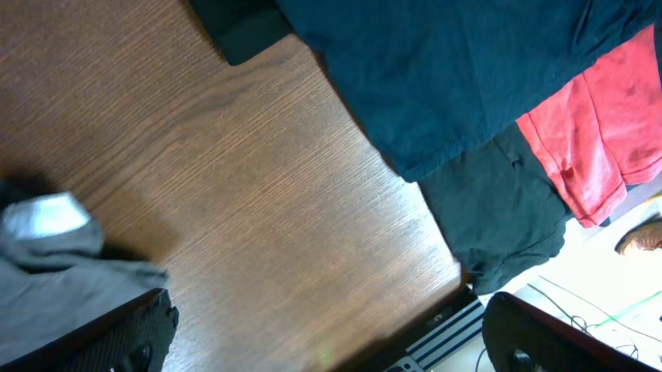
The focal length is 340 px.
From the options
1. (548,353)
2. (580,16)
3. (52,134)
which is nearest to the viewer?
(548,353)

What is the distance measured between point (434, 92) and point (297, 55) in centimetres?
11.3

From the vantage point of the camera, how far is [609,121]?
317 millimetres

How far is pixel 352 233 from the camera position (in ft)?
1.069

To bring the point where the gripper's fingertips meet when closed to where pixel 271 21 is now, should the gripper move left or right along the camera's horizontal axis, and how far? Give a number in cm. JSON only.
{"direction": "left", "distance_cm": 3.8}

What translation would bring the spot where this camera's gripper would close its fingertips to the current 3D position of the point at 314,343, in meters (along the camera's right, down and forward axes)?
(-0.014, 0.141, 0.275)

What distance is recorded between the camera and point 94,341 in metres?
0.064

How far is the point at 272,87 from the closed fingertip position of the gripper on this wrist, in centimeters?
20.1

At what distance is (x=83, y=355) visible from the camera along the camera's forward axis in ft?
0.201

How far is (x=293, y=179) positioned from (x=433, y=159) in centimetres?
12.6

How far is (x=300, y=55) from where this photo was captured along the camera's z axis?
254mm

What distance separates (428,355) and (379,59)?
327 millimetres

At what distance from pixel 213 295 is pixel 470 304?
277 mm

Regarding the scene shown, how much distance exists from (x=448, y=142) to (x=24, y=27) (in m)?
0.315

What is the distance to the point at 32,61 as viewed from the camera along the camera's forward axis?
21.8 centimetres

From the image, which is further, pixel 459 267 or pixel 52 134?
pixel 459 267

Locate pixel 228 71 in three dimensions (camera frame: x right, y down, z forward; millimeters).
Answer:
(-74, -83, 247)

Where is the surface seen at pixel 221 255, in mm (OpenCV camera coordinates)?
(-96, 64, 302)

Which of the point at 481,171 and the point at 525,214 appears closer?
the point at 481,171

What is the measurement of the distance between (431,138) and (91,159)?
27.0 cm

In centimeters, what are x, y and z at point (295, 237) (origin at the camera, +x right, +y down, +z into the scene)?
(-3.0, 4.9, 31.2)

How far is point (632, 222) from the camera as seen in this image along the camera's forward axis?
40.6 centimetres

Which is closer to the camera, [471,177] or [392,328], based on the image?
[471,177]

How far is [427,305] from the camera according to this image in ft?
1.272

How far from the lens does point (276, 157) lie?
28.0cm

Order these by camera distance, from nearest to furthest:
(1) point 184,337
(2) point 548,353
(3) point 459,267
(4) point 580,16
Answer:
1. (2) point 548,353
2. (4) point 580,16
3. (1) point 184,337
4. (3) point 459,267

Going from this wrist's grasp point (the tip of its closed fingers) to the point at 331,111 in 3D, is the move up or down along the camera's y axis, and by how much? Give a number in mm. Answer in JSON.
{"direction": "up", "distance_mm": 95}
